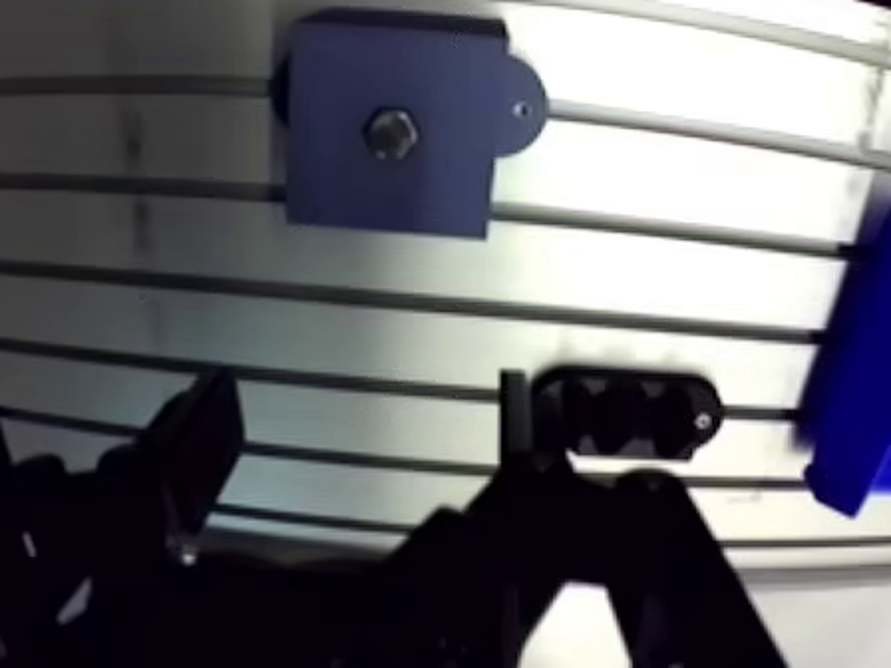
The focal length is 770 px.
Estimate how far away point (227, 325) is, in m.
0.370
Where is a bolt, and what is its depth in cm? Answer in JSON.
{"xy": [390, 130], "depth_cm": 25.4}
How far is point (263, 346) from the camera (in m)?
0.376
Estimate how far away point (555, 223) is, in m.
0.353
